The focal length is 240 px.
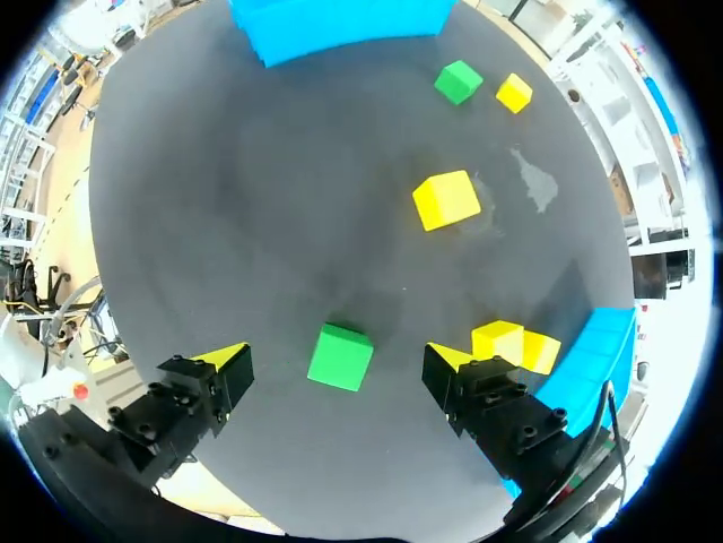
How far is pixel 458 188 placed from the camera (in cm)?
12.9

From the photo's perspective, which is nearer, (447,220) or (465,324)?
(447,220)

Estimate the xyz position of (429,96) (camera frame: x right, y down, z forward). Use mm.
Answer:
(72, -146, 162)

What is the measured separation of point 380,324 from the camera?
15.2cm

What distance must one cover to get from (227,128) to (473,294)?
0.757ft

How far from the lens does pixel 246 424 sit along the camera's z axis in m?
0.145

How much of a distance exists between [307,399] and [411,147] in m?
0.198

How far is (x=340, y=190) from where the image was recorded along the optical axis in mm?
155

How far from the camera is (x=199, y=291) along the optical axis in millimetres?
148

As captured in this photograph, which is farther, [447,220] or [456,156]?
[456,156]

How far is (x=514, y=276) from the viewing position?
156mm

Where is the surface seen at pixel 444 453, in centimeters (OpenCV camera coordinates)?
(8.5, 16.6, 14.8)

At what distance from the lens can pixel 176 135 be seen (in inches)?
5.98

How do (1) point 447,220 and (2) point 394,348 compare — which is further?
(2) point 394,348

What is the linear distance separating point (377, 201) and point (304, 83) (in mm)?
126

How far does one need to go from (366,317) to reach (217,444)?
0.179m

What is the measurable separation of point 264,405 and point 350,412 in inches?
2.49

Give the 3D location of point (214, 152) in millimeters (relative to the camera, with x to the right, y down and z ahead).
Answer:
(-105, -89, 153)

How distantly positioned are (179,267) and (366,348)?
0.146 meters

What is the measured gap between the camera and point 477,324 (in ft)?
0.505

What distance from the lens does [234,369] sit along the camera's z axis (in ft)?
0.275
